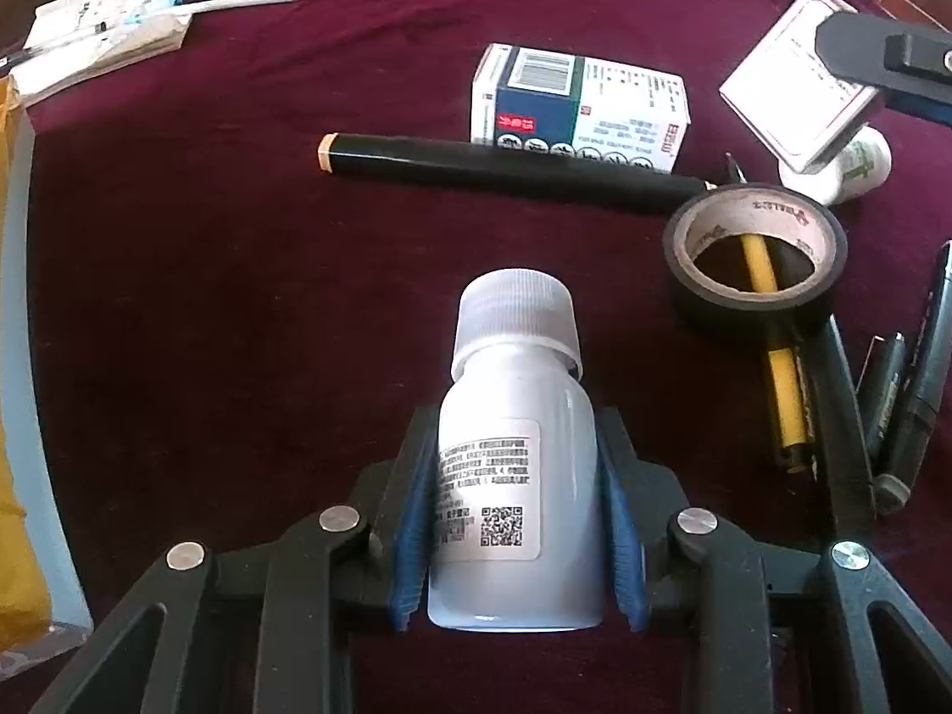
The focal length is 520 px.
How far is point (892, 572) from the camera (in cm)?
10.4
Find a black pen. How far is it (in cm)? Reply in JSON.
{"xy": [919, 404], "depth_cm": 12.5}
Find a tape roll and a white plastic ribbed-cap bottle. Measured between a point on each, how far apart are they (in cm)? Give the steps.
Tape roll: pixel (773, 320), depth ≈ 13.0 cm
White plastic ribbed-cap bottle: pixel (519, 561), depth ≈ 7.6 cm
Offset in the image plane ≈ 7.8 cm
Depth offset = 13.0 - 7.6 = 5.4 cm
Distance = sqrt(offset in the image plane^2 + depth offset^2) = sqrt(7.8^2 + 5.4^2) = 9.5 cm
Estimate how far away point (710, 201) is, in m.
0.16
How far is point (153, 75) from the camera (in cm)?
23.6
